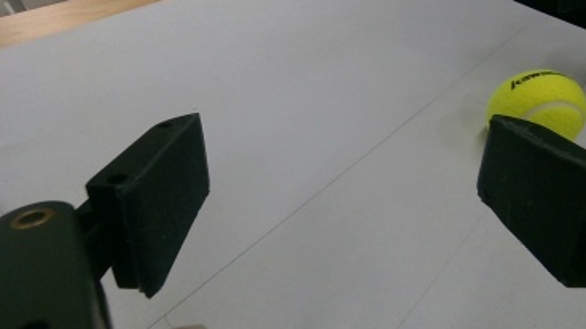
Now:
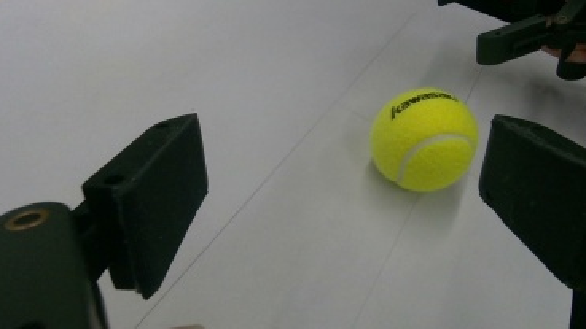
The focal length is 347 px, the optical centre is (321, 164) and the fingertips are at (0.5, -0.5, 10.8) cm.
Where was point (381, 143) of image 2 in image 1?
[500, 107]
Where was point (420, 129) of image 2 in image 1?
[537, 96]
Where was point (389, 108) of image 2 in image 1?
[509, 82]
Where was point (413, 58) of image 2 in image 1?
[522, 61]
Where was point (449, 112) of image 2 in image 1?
[565, 85]
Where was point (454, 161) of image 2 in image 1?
[565, 126]
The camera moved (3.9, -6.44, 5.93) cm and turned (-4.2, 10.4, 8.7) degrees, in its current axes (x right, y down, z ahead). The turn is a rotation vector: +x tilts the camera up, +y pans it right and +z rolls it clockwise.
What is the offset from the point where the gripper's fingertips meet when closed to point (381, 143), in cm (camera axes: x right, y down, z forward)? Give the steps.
Match in image 1: (500, 107)
Lens distortion: small
Without the rotation = (500, 107) rotated by (4.2, -10.4, -8.7) degrees = (417, 65)
Disparity in y = 65 - 143 = -78 px
Pixels from centre = 65 - 164 = -99 px
Depth = (focal length × move down - pixels from centre × move ahead) / disparity = (347 × (-6.44) - (-99) × 5.93) / (-78) = (-2234.68 - (-587.07)) / (-78) = -1647.61 / (-78) = 21.1 cm
Right of the camera = (x - centre x) × depth / focal length = (381 - 321) × 21.1 / 347 = 3.6 cm
Down from the camera = (y - centre y) × depth / focal length = (143 - 164) × 21.1 / 347 = -1.3 cm
Offset = (right, down, depth) - fingertips = (3.6, -1.3, 21.1) - (0.5, -0.5, 10.8) = (3.1, -0.8, 10.3) cm
Between the fingers? no
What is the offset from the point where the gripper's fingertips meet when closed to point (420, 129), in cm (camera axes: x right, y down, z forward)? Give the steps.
Match in image 1: (537, 96)
Lens distortion: small
Without the rotation = (537, 96) rotated by (4.2, -10.4, -8.7) degrees = (448, 51)
Disparity in y = 51 - 129 = -78 px
Pixels from centre = 51 - 164 = -113 px
Depth = (focal length × move down - pixels from centre × move ahead) / disparity = (347 × (-6.44) - (-113) × 5.93) / (-78) = (-2234.68 - (-670.09)) / (-78) = -1564.59 / (-78) = 20.1 cm
Right of the camera = (x - centre x) × depth / focal length = (420 - 321) × 20.1 / 347 = 5.7 cm
Down from the camera = (y - centre y) × depth / focal length = (129 - 164) × 20.1 / 347 = -2.0 cm
Offset = (right, down, depth) - fingertips = (5.7, -2.0, 20.1) - (0.5, -0.5, 10.8) = (5.2, -1.5, 9.3) cm
Between the fingers? no
